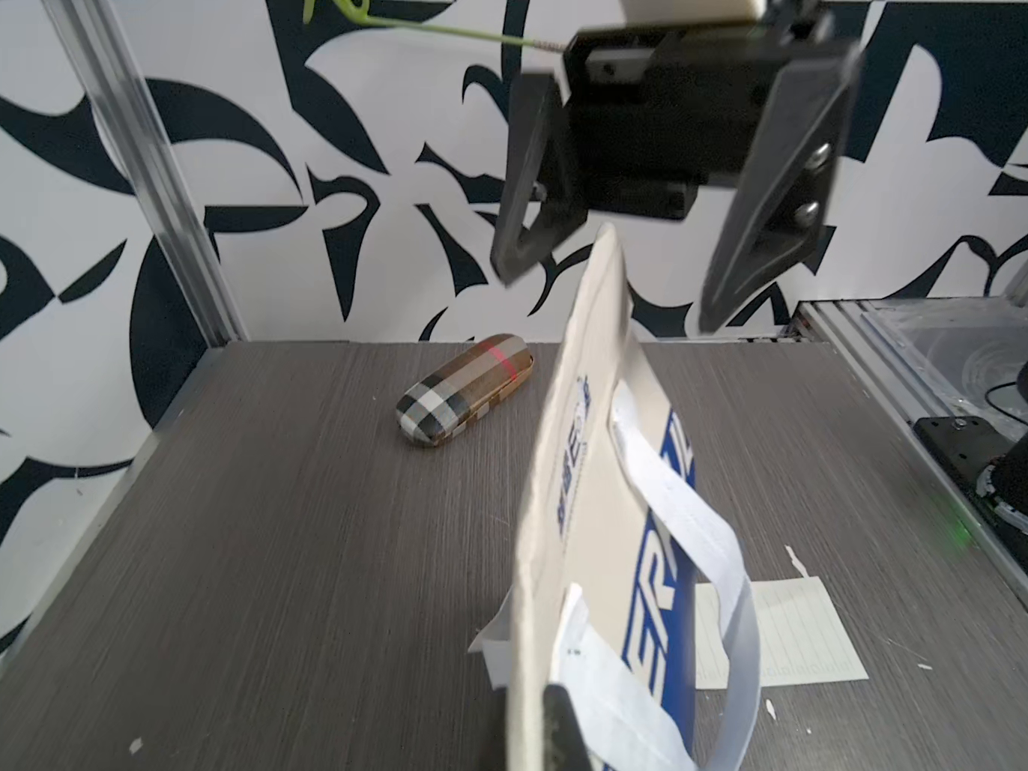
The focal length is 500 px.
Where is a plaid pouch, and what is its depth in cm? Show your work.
Position in the image: (453, 398)
Endpoints: (448, 363), (483, 416)
Size in pixels = sqrt((483 - 448)^2 + (416 - 363)^2) = 64 px
Real size: about 6.0 cm
Distance = focal length * real size / size in pixels = 500 * 6.0 / 64 = 46.9 cm
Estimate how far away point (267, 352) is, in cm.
58.8
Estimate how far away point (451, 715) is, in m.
0.314
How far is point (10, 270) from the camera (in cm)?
36.2
